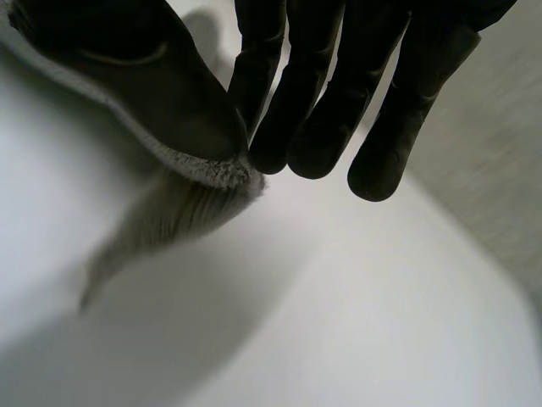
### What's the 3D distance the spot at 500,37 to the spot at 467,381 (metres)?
about 0.521 m

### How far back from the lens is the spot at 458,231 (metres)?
about 0.597 m

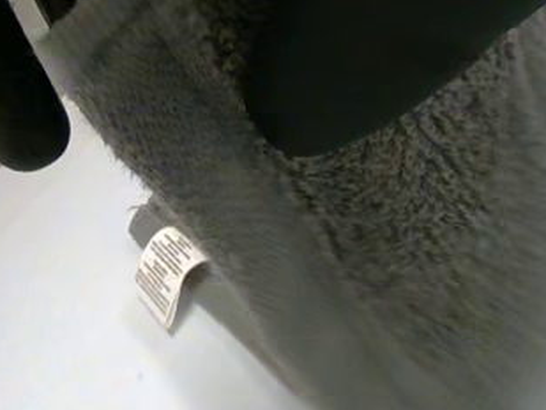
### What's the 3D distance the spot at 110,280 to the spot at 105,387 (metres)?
about 0.075 m

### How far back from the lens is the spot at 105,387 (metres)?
about 0.338 m

